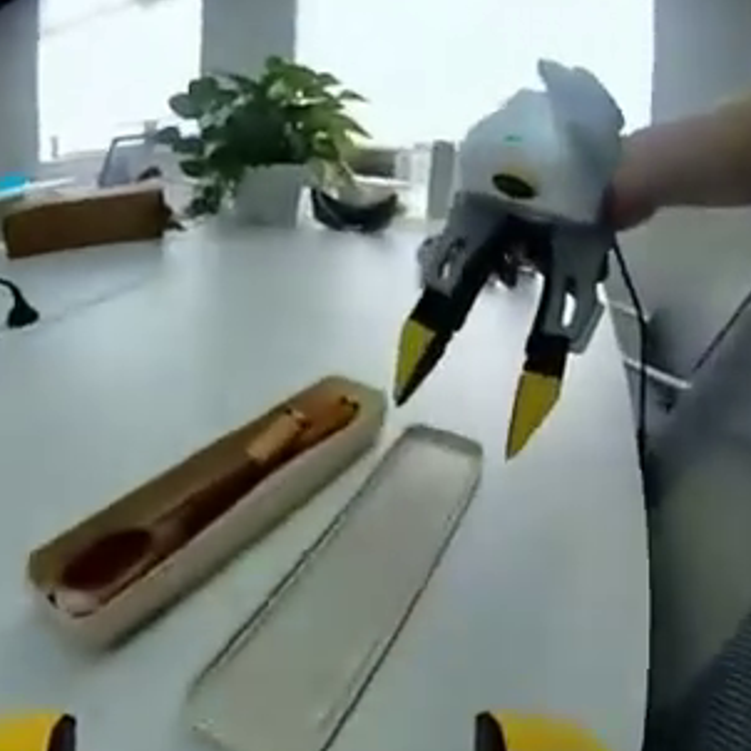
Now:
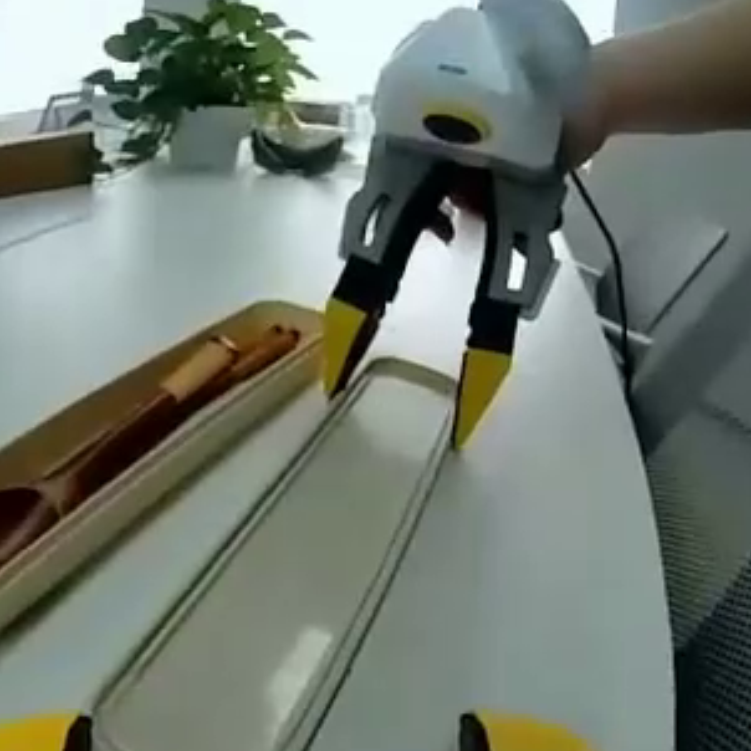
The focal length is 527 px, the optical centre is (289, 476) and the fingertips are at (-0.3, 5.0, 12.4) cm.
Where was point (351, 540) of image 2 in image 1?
[388, 572]
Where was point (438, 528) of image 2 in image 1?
[462, 558]
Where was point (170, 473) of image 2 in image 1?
[251, 523]
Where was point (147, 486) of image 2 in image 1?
[233, 532]
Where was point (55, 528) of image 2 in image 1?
[165, 562]
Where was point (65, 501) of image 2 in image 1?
[173, 541]
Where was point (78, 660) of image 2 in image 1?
[178, 660]
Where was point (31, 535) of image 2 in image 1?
[146, 566]
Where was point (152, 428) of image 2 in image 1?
[239, 485]
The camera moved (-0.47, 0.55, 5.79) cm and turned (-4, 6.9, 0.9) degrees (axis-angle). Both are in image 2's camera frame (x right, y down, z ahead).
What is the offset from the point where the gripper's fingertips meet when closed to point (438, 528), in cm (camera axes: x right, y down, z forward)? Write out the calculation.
Match in image 1: (462, 558)
Lens distortion: too large to triangulate
Estimated depth ≈ 19.8 cm
Right of the camera ≈ 5.8 cm
Down from the camera ≈ 2.0 cm
From the fingertips = (right, down, depth) − fingertips = (5.8, 2.0, 19.8) − (-0.3, 5.0, 12.4) = (6.1, -3.0, 7.4) cm
Between the fingers? no
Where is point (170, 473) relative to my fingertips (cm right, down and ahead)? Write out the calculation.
Match in image 1: (251, 523)
Lens distortion: too large to triangulate
Estimated depth ≈ 19.4 cm
Right of the camera = (x − centre x) × depth ÷ focal length = (170 − 289) × 19.4 ÷ 527 = -4.4 cm
Down from the camera = (y − centre y) × depth ÷ focal length = (473 − 476) × 19.4 ÷ 527 = -0.1 cm
From the fingertips = (right, down, depth) − fingertips = (-4.4, -0.1, 19.4) − (-0.3, 5.0, 12.4) = (-4.1, -5.1, 7.0) cm
Between the fingers? no
